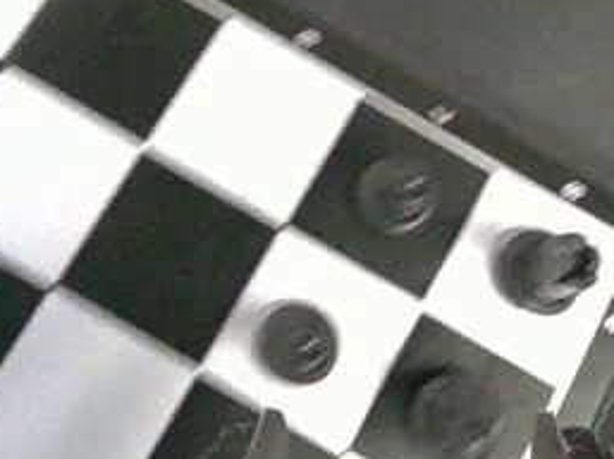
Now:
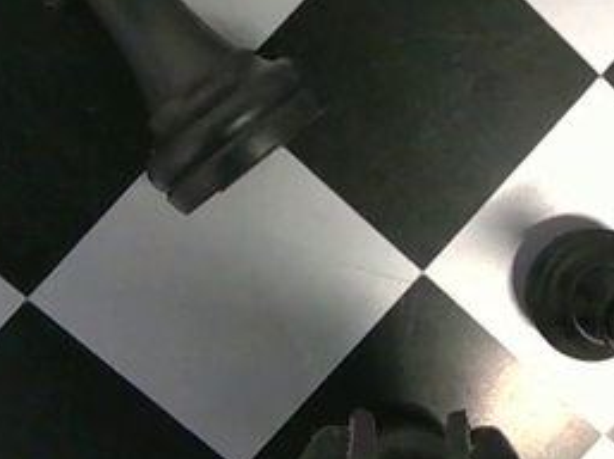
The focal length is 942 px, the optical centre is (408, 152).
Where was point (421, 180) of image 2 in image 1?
out of view
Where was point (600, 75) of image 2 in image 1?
out of view
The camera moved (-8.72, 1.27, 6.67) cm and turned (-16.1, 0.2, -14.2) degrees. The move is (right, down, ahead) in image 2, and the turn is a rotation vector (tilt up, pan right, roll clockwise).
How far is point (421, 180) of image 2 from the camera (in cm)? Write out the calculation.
Same point in image 1: out of view, so can't triangulate
Depth by eye ≈ 10.9 cm
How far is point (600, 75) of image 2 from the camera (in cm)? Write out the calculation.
Same point in image 1: out of view, so can't triangulate
Depth by eye ≈ 11.2 cm
